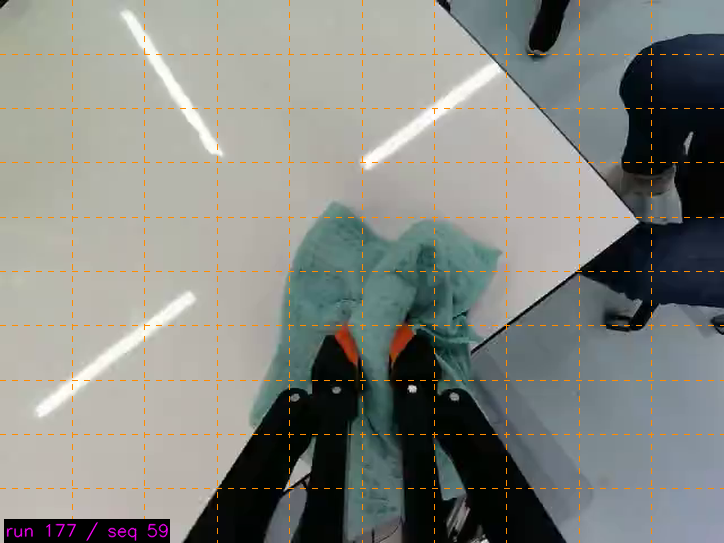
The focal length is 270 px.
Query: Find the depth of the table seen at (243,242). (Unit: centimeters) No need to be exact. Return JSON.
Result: {"estimate_cm": 23}
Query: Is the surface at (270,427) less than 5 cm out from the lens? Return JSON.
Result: {"estimate": false}
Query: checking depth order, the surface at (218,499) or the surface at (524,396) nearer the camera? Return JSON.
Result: {"estimate": "surface at (218,499)"}
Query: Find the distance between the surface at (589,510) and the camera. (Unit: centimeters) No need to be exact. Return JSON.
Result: {"estimate_cm": 90}
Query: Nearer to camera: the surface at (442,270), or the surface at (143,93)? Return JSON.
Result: {"estimate": "surface at (442,270)"}
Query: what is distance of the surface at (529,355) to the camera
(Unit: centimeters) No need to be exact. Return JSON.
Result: {"estimate_cm": 94}
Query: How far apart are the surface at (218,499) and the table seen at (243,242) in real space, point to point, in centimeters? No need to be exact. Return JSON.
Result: {"estimate_cm": 19}
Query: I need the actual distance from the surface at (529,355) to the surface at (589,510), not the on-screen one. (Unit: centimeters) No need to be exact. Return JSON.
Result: {"estimate_cm": 57}
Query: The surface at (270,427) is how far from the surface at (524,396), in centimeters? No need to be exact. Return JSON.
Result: {"estimate_cm": 106}
